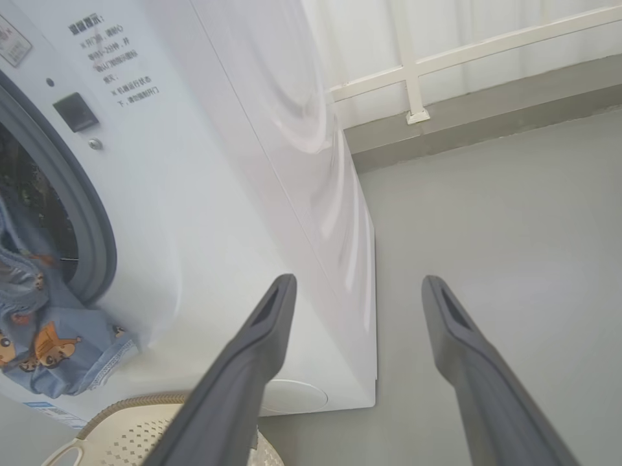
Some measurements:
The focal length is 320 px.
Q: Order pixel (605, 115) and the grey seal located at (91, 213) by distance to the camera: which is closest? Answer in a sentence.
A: Comparing pixel (605, 115) with the grey seal located at (91, 213), the nearer to the camera is the grey seal located at (91, 213).
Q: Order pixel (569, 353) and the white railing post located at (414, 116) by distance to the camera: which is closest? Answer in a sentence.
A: Comparing pixel (569, 353) with the white railing post located at (414, 116), the nearer to the camera is pixel (569, 353).
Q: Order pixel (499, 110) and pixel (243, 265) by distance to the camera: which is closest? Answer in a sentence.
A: Comparing pixel (499, 110) with pixel (243, 265), the nearer to the camera is pixel (243, 265).
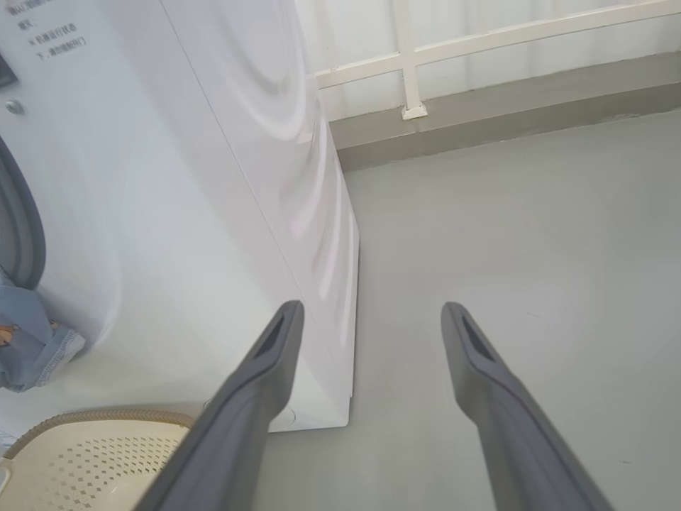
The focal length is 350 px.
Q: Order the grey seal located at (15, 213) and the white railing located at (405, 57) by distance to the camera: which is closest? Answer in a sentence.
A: Comparing the grey seal located at (15, 213) with the white railing located at (405, 57), the nearer to the camera is the grey seal.
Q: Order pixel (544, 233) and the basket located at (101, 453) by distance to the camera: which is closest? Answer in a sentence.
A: Comparing pixel (544, 233) with the basket located at (101, 453), the nearer to the camera is the basket located at (101, 453).
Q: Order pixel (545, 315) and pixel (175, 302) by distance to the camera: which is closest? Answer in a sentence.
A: Comparing pixel (545, 315) with pixel (175, 302), the nearer to the camera is pixel (175, 302).
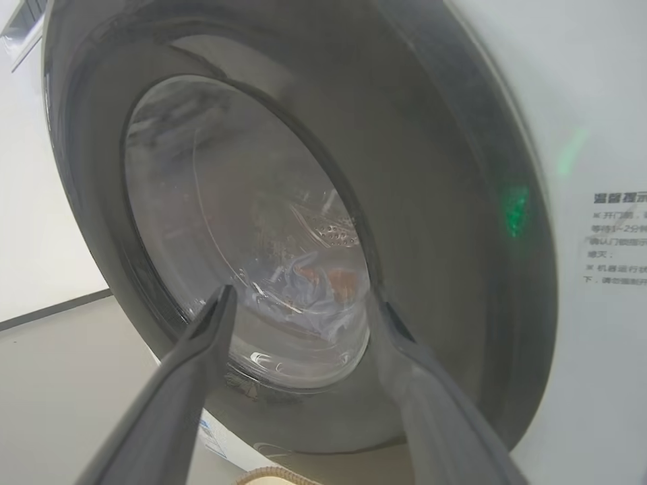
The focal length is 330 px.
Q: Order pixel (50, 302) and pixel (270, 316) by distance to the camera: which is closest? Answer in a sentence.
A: Comparing pixel (50, 302) with pixel (270, 316), the nearer to the camera is pixel (270, 316).
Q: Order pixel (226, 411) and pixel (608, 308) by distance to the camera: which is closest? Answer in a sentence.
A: Comparing pixel (226, 411) with pixel (608, 308), the nearer to the camera is pixel (608, 308).
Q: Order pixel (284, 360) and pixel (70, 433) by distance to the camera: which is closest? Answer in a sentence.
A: Comparing pixel (284, 360) with pixel (70, 433), the nearer to the camera is pixel (284, 360).
